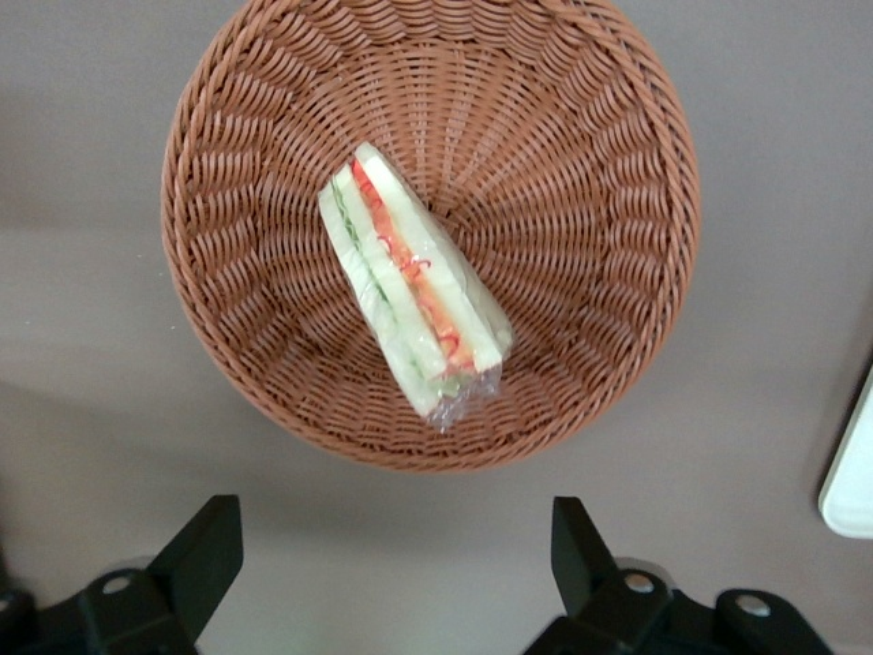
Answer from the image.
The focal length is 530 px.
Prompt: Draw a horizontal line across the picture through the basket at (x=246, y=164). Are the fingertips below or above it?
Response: below

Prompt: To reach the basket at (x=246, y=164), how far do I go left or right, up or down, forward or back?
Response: left by 10.0 cm, up by 12.6 cm, forward by 16.7 cm

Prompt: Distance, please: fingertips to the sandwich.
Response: around 12.3 cm

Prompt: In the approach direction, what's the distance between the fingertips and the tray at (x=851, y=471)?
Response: around 22.2 cm

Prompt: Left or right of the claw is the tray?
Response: right

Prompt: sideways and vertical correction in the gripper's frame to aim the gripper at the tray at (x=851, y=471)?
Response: right by 32.6 cm, down by 9.0 cm

